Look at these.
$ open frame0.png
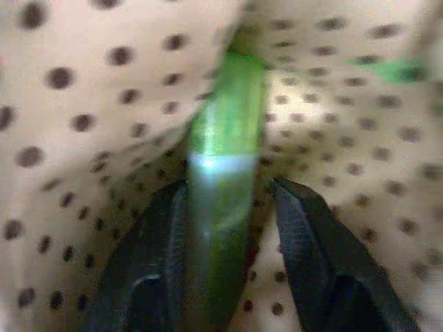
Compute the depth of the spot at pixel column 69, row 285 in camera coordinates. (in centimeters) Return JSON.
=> {"answer_cm": 7.1}
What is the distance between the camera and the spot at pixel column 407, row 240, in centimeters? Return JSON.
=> {"answer_cm": 7.6}
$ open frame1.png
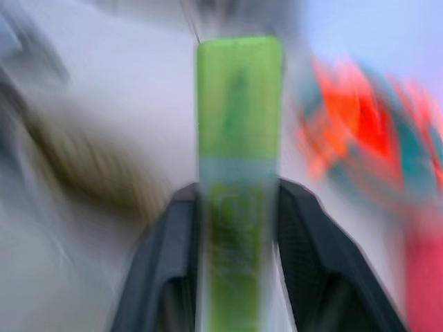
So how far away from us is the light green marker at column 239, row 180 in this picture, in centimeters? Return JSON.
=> {"answer_cm": 8.2}
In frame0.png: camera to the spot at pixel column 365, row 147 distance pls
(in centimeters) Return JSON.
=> {"answer_cm": 8.9}
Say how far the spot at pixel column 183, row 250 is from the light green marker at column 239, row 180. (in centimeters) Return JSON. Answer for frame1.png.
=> {"answer_cm": 2.9}
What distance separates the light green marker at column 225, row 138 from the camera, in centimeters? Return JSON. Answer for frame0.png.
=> {"answer_cm": 9.1}
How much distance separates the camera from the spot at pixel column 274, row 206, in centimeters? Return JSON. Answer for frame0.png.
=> {"answer_cm": 9.7}
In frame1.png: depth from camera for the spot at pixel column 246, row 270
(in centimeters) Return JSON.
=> {"answer_cm": 8.7}
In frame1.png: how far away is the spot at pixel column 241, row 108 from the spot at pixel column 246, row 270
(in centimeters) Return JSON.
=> {"answer_cm": 5.1}
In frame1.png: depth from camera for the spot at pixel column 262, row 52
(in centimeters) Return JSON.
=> {"answer_cm": 7.9}
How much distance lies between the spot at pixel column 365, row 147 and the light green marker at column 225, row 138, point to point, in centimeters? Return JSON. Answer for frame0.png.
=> {"answer_cm": 4.6}
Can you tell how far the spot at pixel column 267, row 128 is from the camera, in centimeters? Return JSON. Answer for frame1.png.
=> {"answer_cm": 8.1}
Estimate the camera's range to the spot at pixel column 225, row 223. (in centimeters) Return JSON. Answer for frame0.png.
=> {"answer_cm": 9.1}
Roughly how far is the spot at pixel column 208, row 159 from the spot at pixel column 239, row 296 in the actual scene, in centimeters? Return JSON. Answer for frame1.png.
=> {"answer_cm": 4.7}
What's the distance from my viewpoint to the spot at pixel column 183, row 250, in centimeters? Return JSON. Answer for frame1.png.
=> {"answer_cm": 6.1}
